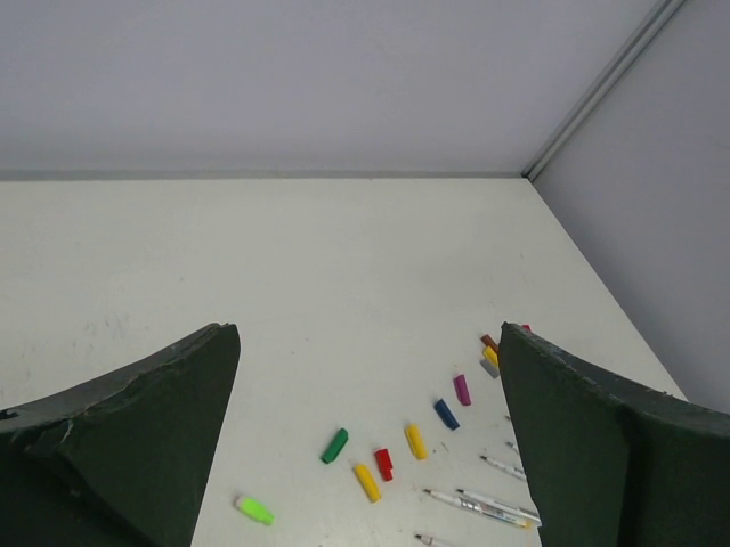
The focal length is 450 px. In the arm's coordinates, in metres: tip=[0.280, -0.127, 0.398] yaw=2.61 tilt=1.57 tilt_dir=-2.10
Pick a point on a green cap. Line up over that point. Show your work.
Green cap: at (252, 507)
Spot straight below the gripper: (233, 535)
Gap right in the image ≈ 0.013 m
Gap up in the image ≈ 0.024 m
Image right, in the arm's axes = (cos(yaw), sin(yaw)) = (cos(2.61), sin(2.61)) = (-0.862, 0.507)
Image up, in the arm's axes = (-sin(yaw), cos(yaw)) = (-0.507, -0.862)
Move = gap right · image right + gap up · image up = 0.013 · (-0.862, 0.507) + 0.024 · (-0.507, -0.862) = (-0.023, -0.014) m
Target = tip + move = (0.280, -0.127) + (-0.023, -0.014) = (0.257, -0.141) m
Distance to move = √((-0.023)² + (-0.014)²) = 0.027 m
Lined up before the move (within 0.02 m)? 0.027 ≥ 0.02, so no
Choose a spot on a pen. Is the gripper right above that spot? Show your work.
Pen: at (457, 501)
Spot straight below the gripper: (233, 535)
Gap right in the image ≈ 0.244 m
Gap up in the image ≈ 0.051 m
Image right, in the arm's axes = (cos(yaw), sin(yaw)) = (cos(2.61), sin(2.61)) = (-0.862, 0.507)
Image up, in the arm's axes = (-sin(yaw), cos(yaw)) = (-0.507, -0.862)
Move = gap right · image right + gap up · image up = 0.244 · (-0.862, 0.507) + 0.051 · (-0.507, -0.862) = (-0.236, 0.080) m
Target = tip + move = (0.280, -0.127) + (-0.236, 0.080) = (0.044, -0.047) m
Distance to move = √((-0.236)² + 0.080²) = 0.249 m
Lined up (within 0.02 m)? 0.249 ≥ 0.02, so no
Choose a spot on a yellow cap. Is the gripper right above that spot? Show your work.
Yellow cap: at (361, 470)
Spot straight below the gripper: (233, 535)
Gap right in the image ≈ 0.124 m
Gap up in the image ≈ 0.072 m
Image right, in the arm's axes = (cos(yaw), sin(yaw)) = (cos(2.61), sin(2.61)) = (-0.862, 0.507)
Image up, in the arm's axes = (-sin(yaw), cos(yaw)) = (-0.507, -0.862)
Move = gap right · image right + gap up · image up = 0.124 · (-0.862, 0.507) + 0.072 · (-0.507, -0.862) = (-0.143, 0.001) m
Target = tip + move = (0.280, -0.127) + (-0.143, 0.001) = (0.137, -0.126) m
Distance to move = √((-0.143)² + 0.001²) = 0.143 m
Lined up (within 0.02 m)? 0.143 ≥ 0.02, so no
